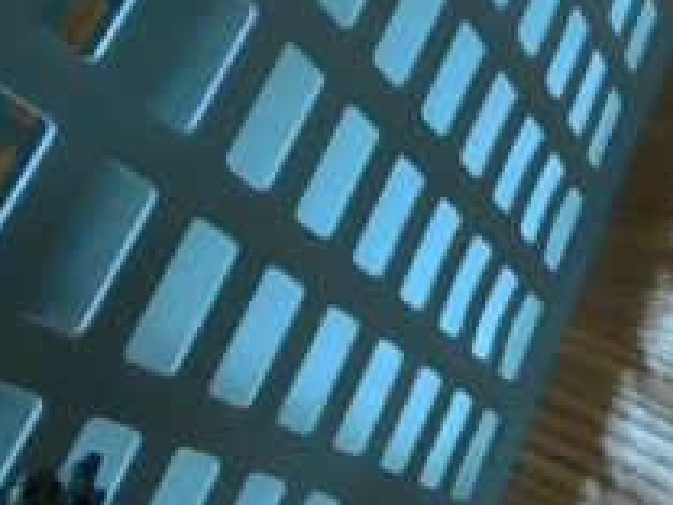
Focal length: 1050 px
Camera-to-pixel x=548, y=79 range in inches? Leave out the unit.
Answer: 11.2
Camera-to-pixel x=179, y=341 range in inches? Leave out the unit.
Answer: 7.7
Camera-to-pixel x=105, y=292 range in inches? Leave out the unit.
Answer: 7.0
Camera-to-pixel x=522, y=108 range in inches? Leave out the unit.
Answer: 10.9
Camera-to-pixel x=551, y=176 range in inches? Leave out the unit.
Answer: 11.9
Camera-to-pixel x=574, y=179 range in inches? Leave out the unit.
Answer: 12.5
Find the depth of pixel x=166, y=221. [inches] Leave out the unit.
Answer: 7.3
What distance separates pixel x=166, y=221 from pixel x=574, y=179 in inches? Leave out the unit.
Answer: 6.6
